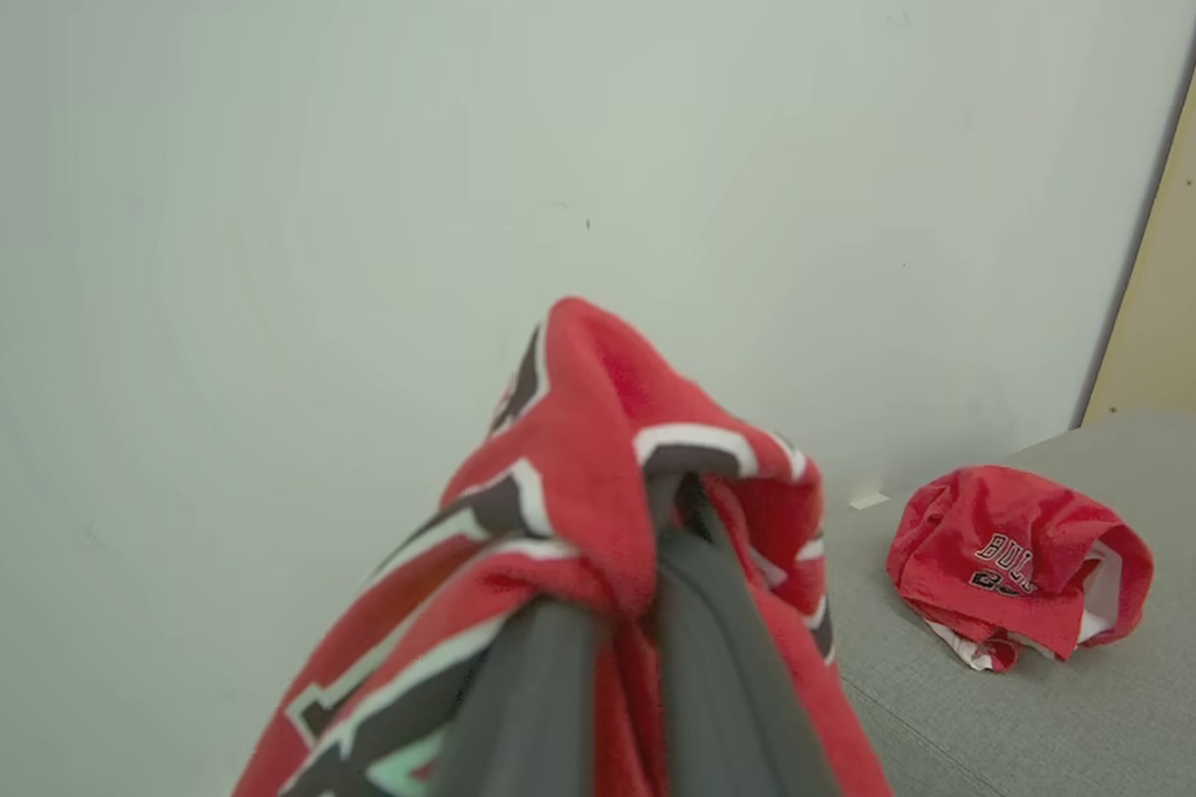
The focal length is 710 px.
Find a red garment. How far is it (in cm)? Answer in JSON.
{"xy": [1020, 563], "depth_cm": 50.3}
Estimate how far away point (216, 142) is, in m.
0.47
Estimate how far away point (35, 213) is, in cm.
42.0
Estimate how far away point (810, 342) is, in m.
0.91
